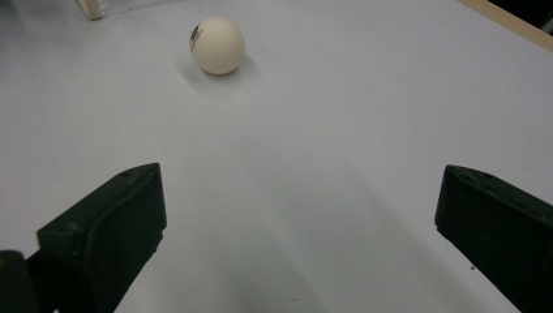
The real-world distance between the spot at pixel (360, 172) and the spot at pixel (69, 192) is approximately 172 mm.
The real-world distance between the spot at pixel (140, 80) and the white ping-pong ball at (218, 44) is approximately 66 mm.
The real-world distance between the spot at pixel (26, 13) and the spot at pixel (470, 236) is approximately 339 mm.
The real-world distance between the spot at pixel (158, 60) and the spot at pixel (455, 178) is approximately 218 mm.
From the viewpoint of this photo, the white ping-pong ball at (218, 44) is 194 mm away.
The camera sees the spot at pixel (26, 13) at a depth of 237 mm.
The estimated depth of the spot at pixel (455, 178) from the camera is 81 mm.
